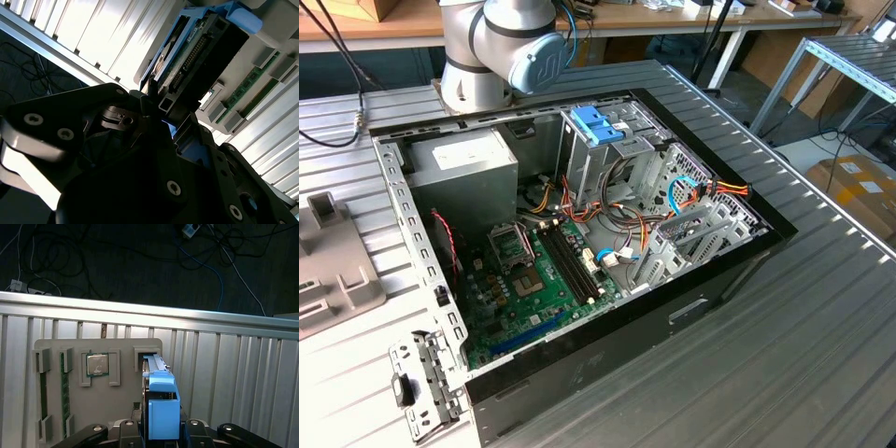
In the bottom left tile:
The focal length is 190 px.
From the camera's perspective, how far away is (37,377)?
0.290 m

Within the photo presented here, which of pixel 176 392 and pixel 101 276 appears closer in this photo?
pixel 176 392

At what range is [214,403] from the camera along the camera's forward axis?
0.328m

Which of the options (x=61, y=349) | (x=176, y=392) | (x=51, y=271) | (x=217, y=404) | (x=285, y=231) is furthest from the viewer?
(x=285, y=231)

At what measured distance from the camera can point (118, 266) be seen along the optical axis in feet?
3.558

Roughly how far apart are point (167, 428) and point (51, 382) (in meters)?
0.248

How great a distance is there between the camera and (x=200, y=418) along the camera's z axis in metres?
0.326

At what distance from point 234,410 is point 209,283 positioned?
0.956 metres

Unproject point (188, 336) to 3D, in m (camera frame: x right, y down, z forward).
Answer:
(0.068, -0.004, 0.319)

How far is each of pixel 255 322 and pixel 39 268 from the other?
117.0cm

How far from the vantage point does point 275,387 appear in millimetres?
337

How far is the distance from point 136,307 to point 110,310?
44mm

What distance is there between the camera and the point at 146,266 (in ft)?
3.594

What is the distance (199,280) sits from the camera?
3.699 feet

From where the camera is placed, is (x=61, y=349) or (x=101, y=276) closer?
(x=61, y=349)

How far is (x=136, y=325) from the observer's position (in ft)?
1.022

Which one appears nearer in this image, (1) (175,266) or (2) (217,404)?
(2) (217,404)

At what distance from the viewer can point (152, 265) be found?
109.8cm

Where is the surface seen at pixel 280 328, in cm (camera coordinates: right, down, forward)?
(23.9, -1.8, 33.2)

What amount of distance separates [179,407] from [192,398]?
22.2 centimetres

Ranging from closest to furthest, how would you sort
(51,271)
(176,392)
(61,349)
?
(176,392) → (61,349) → (51,271)

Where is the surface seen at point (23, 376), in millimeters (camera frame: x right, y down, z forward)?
(-207, 62, 300)

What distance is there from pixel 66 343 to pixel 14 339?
0.278ft
